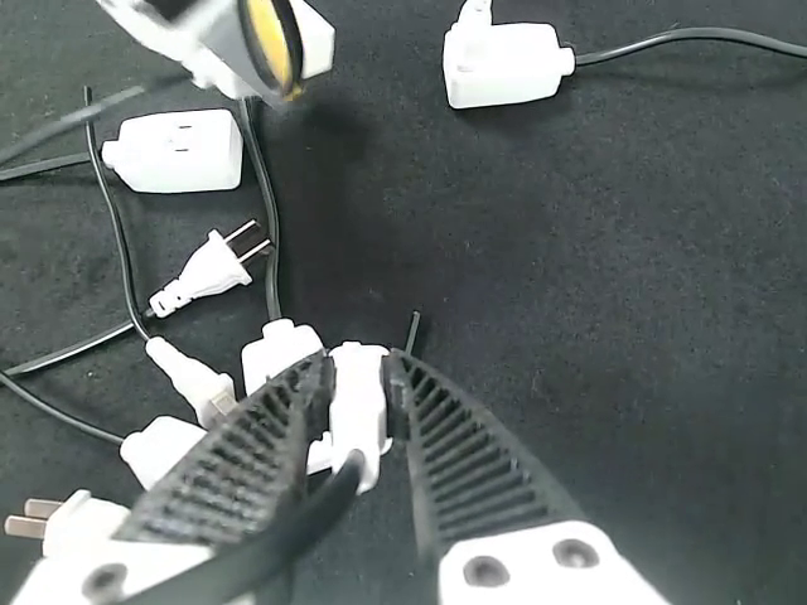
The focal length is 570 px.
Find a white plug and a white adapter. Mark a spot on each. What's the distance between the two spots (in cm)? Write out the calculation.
White plug: at (506, 63), depth ≈ 24.6 cm
White adapter: at (180, 151), depth ≈ 24.0 cm
Offset across the image ≈ 14.2 cm
Depth offset = 24.6 - 24.0 = 0.6 cm
Straight-line distance = sqrt(offset across the image^2 + depth offset^2) = sqrt(14.2^2 + 0.6^2) = 14.2 cm
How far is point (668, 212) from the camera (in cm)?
23.4
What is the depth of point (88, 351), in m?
0.229
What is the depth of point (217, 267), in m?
0.227
